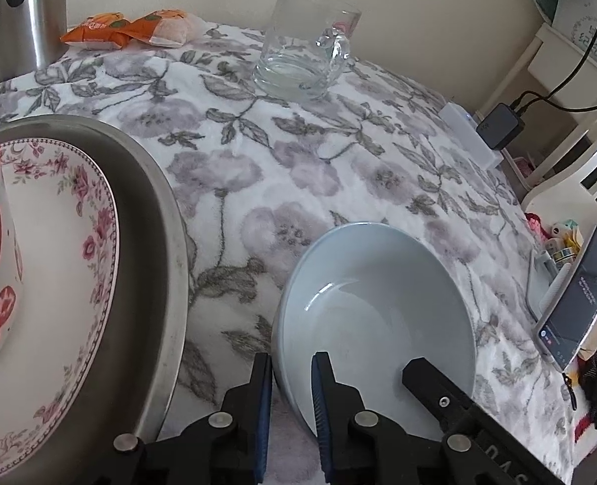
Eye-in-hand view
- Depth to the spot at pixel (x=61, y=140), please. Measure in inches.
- 5.0in
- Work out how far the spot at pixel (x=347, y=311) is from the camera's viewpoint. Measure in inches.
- 6.2in
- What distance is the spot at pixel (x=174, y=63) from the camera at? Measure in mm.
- 261mm
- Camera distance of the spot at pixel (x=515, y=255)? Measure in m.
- 0.295m
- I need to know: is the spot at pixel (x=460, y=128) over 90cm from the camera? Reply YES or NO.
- NO
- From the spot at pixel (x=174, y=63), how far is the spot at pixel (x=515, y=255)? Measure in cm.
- 43.0cm
